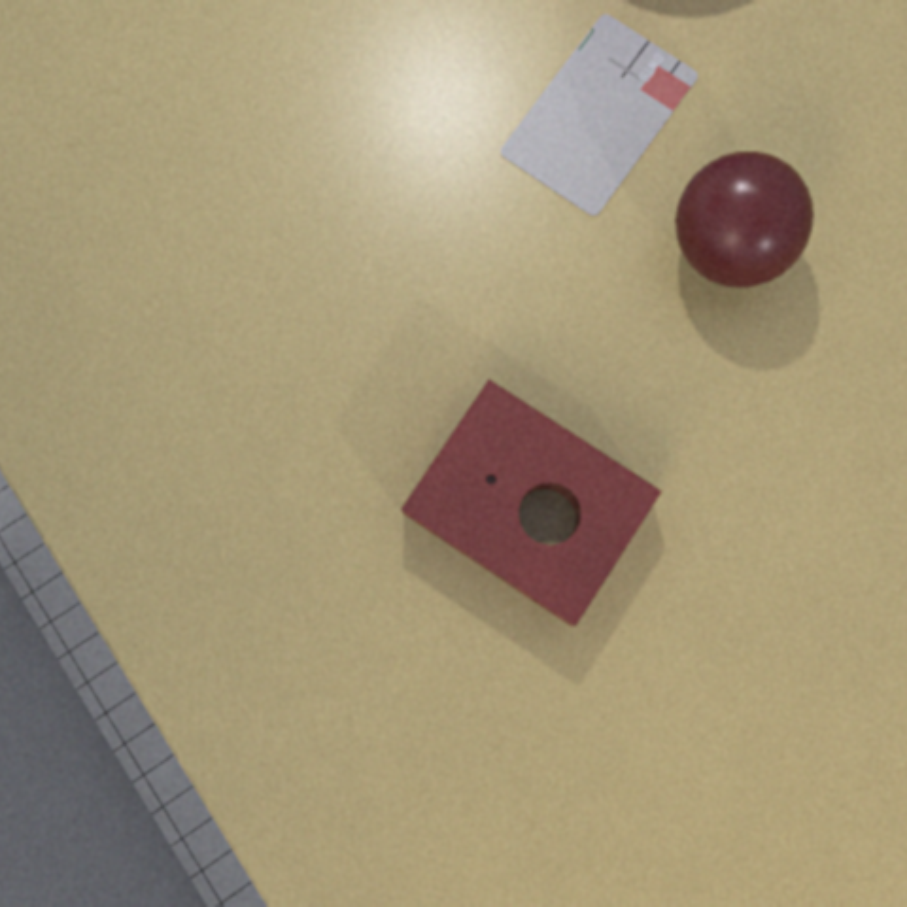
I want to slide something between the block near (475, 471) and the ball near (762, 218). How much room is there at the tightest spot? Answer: around 0.09 meters
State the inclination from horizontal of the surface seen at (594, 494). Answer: around 0 degrees
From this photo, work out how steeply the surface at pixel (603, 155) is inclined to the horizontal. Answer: around 0 degrees
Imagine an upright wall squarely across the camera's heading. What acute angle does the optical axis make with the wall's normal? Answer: around 81 degrees
